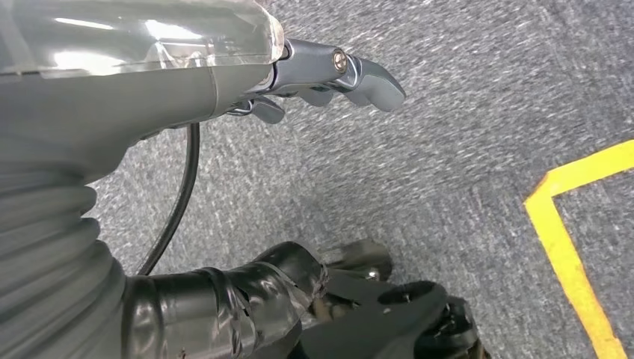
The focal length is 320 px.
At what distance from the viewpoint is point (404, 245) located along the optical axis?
0.947ft

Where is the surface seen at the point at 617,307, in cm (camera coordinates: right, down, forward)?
(23.9, 10.4, 25.6)

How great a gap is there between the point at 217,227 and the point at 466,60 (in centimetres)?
27.5

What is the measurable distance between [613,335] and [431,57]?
26.9 cm

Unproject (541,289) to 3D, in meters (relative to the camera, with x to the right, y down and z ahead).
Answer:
(0.187, 0.094, 0.267)

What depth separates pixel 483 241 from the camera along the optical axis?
274 mm

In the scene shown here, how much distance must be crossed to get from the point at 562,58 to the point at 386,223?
0.191 metres

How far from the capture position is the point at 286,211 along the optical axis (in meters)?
0.308

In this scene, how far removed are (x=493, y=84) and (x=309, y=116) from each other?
15.7 cm

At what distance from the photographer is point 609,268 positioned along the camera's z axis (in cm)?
25.4

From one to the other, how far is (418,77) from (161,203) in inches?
11.00

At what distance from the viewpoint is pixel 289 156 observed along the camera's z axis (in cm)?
30.3

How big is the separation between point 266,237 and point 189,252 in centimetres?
8.8

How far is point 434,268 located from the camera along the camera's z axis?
0.285m

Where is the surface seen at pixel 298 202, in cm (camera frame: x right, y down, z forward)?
(-1.8, 2.4, 30.5)

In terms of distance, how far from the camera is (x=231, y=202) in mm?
319

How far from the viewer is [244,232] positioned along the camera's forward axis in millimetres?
319

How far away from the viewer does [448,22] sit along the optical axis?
0.869 ft
